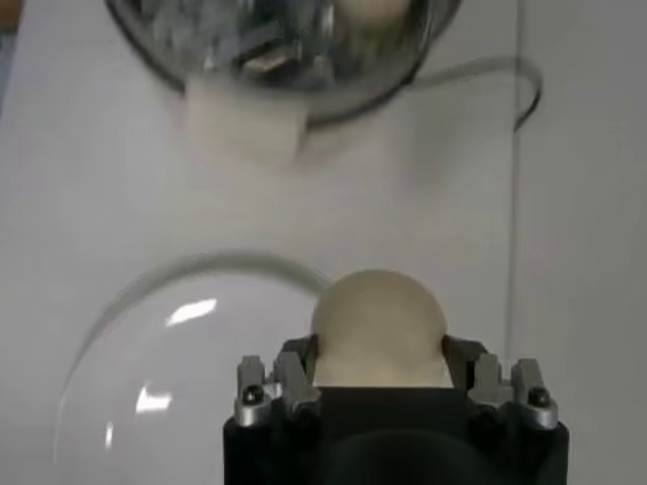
Operator: Depth estimate for pixel (x=260, y=203), please. Report lengths in metres.
Robot: Around 0.501 metres.
Operator: Depth estimate for pixel (x=382, y=153), please. Report lengths in metres.
Robot: Around 0.530 metres.
Operator: Depth estimate for pixel (x=609, y=94), please. Report lengths in metres.
Robot: Around 0.595 metres.
Operator: Depth estimate for pixel (x=369, y=301), please. Report lengths in metres.
Robot: Around 0.233 metres.
Operator: Depth estimate for pixel (x=56, y=228), please. Report lengths in metres.
Robot: Around 0.468 metres.
